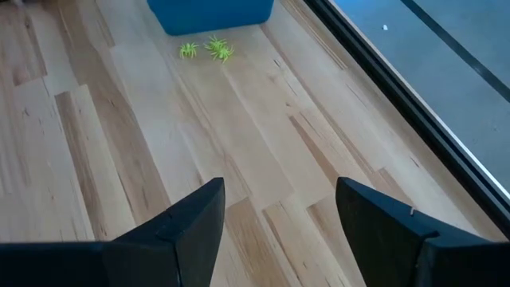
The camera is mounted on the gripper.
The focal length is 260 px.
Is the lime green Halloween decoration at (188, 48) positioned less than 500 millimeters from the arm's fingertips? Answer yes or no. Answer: yes
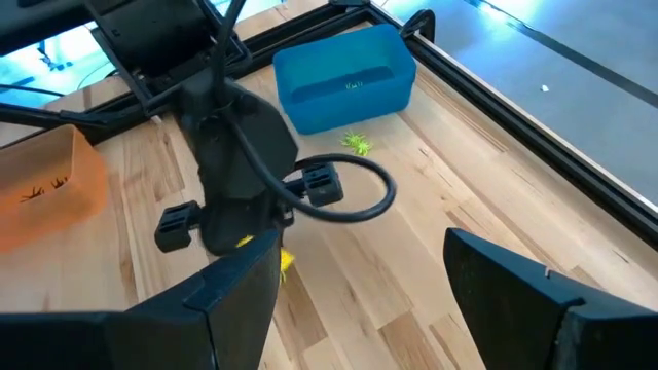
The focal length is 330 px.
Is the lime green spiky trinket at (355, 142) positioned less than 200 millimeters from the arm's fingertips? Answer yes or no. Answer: no
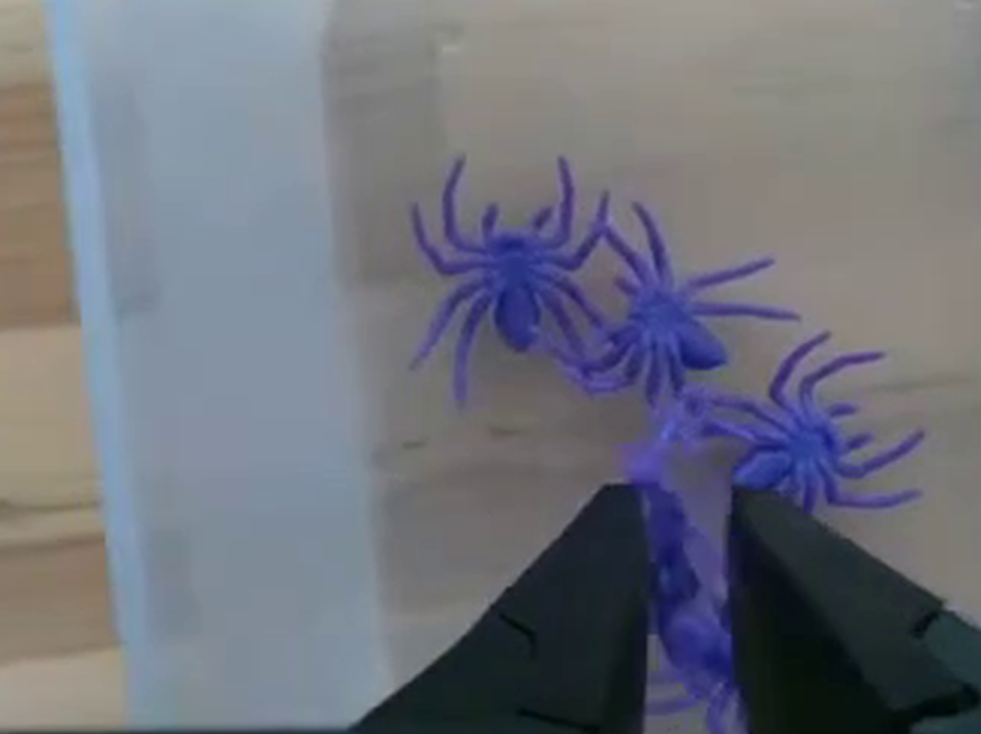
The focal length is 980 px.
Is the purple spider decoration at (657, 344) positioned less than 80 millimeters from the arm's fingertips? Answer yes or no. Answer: yes
